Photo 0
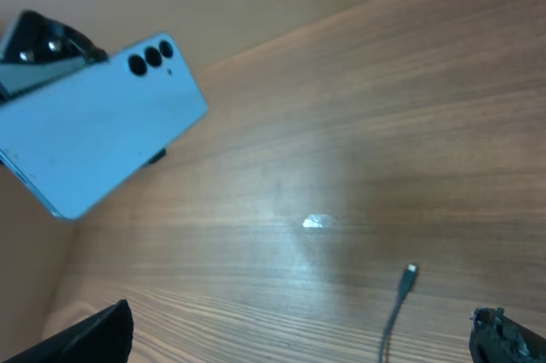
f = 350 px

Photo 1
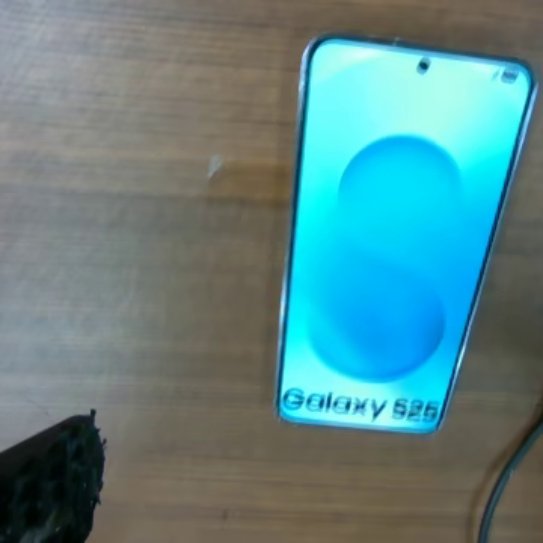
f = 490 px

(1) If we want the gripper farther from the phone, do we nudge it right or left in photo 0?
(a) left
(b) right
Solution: b
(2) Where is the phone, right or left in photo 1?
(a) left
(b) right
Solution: b
